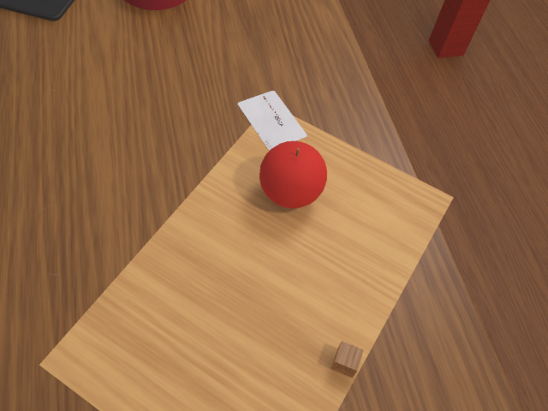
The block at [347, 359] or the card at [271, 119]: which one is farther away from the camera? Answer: That's the card.
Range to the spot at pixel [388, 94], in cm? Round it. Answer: The depth is 181 centimeters.
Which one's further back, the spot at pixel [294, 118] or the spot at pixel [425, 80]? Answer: The spot at pixel [425, 80] is deeper.
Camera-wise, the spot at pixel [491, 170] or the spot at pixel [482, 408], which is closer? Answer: the spot at pixel [482, 408]
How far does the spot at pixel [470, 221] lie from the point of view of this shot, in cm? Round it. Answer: Looks like 157 centimeters.
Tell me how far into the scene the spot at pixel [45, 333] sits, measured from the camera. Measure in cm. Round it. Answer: Its depth is about 52 centimeters.
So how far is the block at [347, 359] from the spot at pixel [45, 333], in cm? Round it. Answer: Around 29 centimeters.
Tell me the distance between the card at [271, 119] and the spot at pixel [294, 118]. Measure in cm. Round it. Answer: 3 centimeters
